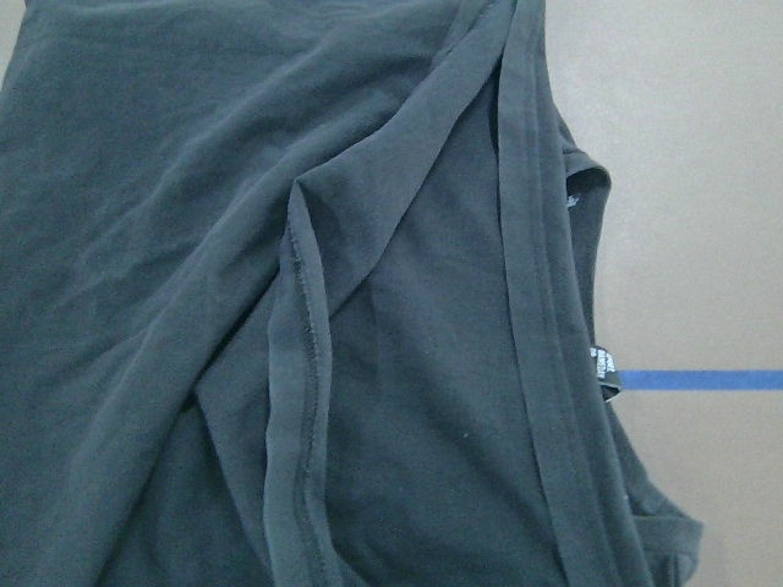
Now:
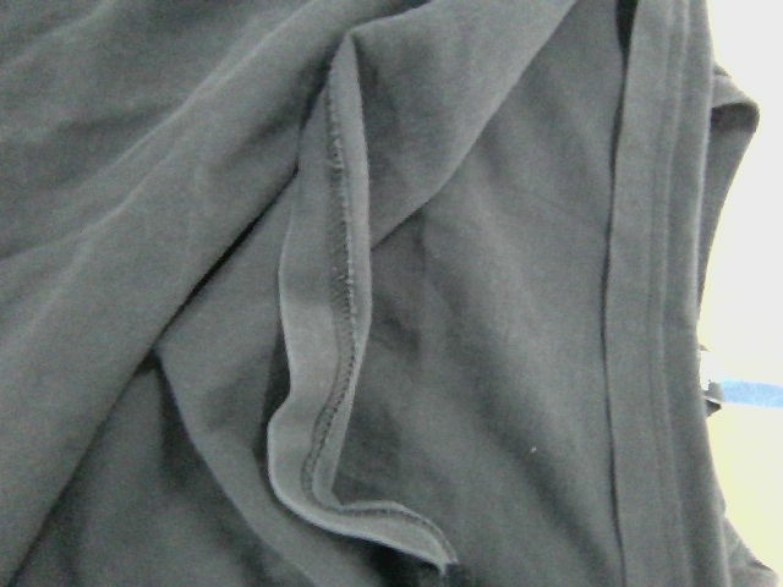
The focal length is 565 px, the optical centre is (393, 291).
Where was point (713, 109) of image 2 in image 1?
[570, 176]
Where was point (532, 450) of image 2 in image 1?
[465, 436]
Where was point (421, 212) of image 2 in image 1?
[366, 281]
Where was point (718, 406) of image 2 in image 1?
[616, 389]
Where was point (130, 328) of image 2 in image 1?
[176, 379]
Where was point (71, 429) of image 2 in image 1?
[142, 450]
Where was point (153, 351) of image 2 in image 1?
[192, 391]
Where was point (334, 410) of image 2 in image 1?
[312, 421]
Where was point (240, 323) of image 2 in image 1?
[248, 370]
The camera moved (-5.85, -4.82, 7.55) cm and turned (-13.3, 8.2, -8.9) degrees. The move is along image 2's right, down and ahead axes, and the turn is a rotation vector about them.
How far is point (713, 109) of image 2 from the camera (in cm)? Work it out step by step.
Same point in image 1: (570, 176)
Lens distortion: small
With the camera's turn undone = (570, 176) rotated by (13.3, -8.2, 8.9) degrees = (520, 62)
Disparity in x = 520 - 713 = -193 px
Pixels from centre = 520 - 393 = 127 px
Depth = (focal length * move right - pixels from centre * move ahead) / disparity = (565 * (-5.85) - 127 * 7.55) / (-193) = (-3305.25 - 958.85) / (-193) = -4264.1 / (-193) = 22.1 cm
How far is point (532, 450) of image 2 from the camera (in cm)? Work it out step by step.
Same point in image 1: (465, 436)
Lens distortion: small
With the camera's turn undone = (465, 436) rotated by (13.3, -8.2, 8.9) degrees = (370, 304)
Disparity in x = 370 - 532 = -162 px
Pixels from centre = 370 - 393 = -23 px
Depth = (focal length * move right - pixels from centre * move ahead) / disparity = (565 * (-5.85) - (-23) * 7.55) / (-162) = (-3305.25 - (-173.65)) / (-162) = -3131.6 / (-162) = 19.3 cm
